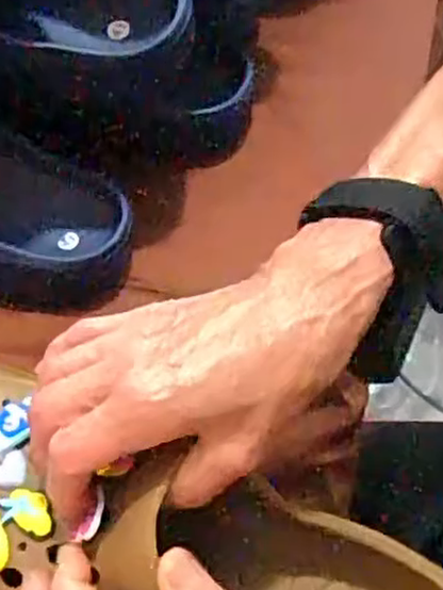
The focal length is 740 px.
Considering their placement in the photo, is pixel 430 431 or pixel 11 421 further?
pixel 430 431

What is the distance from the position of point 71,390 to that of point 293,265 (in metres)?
0.104

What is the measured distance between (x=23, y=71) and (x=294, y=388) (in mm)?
277

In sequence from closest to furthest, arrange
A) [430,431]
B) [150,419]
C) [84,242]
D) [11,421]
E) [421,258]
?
[150,419], [421,258], [11,421], [84,242], [430,431]

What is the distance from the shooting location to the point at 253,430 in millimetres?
282

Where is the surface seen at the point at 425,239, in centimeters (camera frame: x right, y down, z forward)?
(8.2, -2.3, 30.7)

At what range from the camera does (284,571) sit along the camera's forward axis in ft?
1.199

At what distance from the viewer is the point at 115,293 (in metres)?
0.462

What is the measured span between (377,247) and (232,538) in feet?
0.550

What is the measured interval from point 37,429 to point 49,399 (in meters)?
0.013

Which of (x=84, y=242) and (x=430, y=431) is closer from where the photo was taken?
(x=84, y=242)

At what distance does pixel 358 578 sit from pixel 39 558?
15.3 centimetres

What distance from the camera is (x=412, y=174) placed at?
312mm

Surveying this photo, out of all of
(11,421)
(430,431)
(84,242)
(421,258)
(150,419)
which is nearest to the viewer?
(150,419)

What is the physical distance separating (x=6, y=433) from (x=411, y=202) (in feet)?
0.684

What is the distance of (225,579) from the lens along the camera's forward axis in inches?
14.23

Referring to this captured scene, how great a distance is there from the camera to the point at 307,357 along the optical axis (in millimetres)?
282

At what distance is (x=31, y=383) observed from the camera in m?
0.373

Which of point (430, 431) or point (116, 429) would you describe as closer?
point (116, 429)

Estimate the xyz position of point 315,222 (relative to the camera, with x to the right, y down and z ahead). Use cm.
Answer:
(4.0, -3.2, 32.4)

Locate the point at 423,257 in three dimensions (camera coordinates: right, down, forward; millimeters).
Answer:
(82, -16, 310)

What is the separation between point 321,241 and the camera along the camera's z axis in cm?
31.0

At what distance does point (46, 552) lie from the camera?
32.0 centimetres
